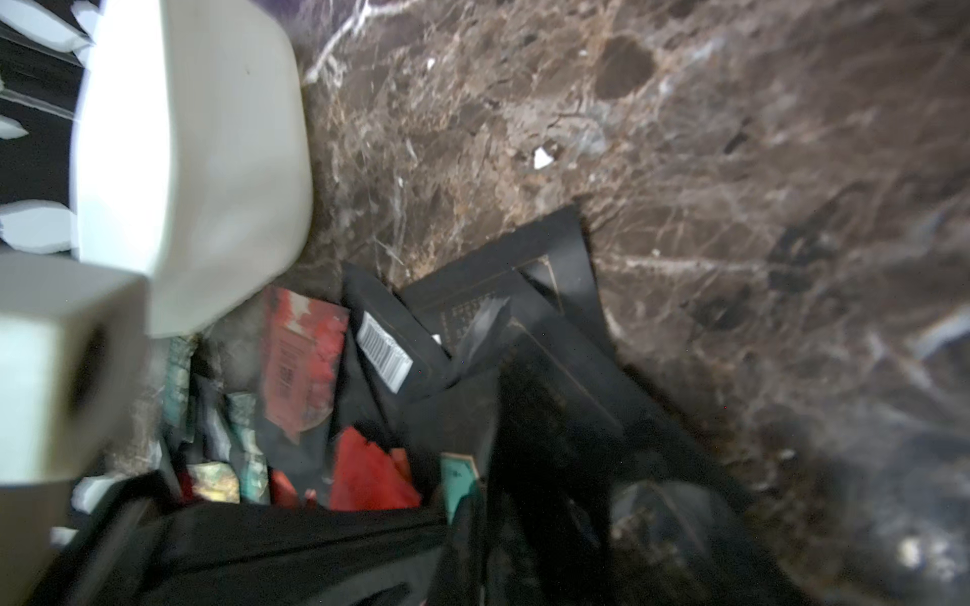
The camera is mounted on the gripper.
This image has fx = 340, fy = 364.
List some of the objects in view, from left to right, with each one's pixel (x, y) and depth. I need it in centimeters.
red packet: [306, 335]; 16.9 cm
red packet: [366, 477]; 13.8 cm
black packet: [401, 362]; 13.8 cm
black packet: [462, 419]; 11.9 cm
black packet: [550, 251]; 10.5 cm
black packet: [570, 414]; 9.8 cm

